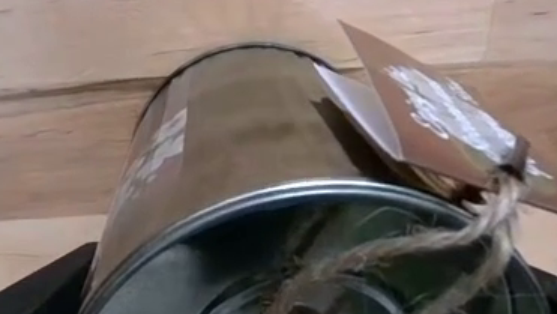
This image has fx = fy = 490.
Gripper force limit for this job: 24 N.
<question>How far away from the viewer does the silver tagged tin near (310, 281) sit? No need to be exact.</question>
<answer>roughly 7cm</answer>
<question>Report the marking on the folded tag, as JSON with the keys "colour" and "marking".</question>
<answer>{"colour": "white", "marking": "ornate printed design"}</answer>
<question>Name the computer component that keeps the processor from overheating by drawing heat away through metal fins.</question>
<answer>A heat sink</answer>
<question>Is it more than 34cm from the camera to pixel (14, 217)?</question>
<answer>no</answer>
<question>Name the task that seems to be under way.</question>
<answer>Grasping a tin</answer>
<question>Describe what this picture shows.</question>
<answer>A metal tin with a brown wrapper and a tag tied on with rough twine lies on a wooden surface, with dark gripper parts at the lower edges.</answer>
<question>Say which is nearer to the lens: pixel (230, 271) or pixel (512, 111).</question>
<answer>pixel (230, 271)</answer>
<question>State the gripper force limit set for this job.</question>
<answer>The gripper force limit is 24 N.</answer>
